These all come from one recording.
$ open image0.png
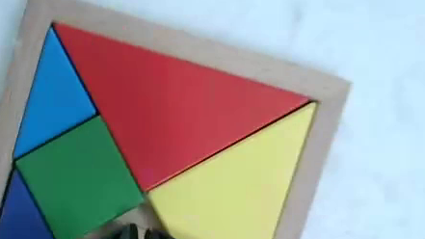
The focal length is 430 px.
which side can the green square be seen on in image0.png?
left
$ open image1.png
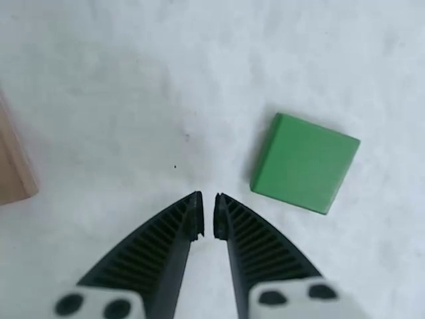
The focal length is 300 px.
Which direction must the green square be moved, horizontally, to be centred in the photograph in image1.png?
left
